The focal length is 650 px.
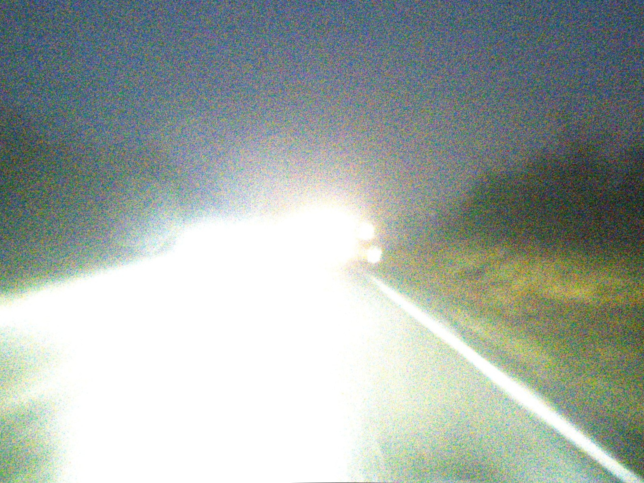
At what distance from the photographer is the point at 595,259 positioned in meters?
17.7

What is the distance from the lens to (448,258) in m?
33.1

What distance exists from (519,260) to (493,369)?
51.7 ft

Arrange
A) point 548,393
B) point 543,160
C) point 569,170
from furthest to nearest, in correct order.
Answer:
1. point 543,160
2. point 569,170
3. point 548,393

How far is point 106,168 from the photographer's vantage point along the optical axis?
1437 inches

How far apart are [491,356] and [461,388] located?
1.81 m

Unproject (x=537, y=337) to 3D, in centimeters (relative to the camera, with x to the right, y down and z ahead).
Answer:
(368, 157, 1102)

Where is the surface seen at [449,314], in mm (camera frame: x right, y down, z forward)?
(2870, 1564, 14488)

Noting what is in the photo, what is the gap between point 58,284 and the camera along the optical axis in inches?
777

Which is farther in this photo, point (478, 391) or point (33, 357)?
point (33, 357)

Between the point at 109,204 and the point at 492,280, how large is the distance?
20387mm

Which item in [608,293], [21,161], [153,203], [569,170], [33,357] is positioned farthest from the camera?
[153,203]

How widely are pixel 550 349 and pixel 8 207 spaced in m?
19.8

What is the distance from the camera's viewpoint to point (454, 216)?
37.6 meters

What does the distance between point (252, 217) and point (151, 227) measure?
19.6 meters

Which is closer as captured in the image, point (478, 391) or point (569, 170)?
point (478, 391)

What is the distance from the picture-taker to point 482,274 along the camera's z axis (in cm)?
2437

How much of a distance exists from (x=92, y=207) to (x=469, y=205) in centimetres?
1879

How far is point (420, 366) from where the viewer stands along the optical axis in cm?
801

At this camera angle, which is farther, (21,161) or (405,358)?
(21,161)

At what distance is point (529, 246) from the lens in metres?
24.0

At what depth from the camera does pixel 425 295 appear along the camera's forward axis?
754 inches

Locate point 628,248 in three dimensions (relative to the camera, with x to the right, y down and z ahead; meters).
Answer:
(7.94, 0.17, 16.62)
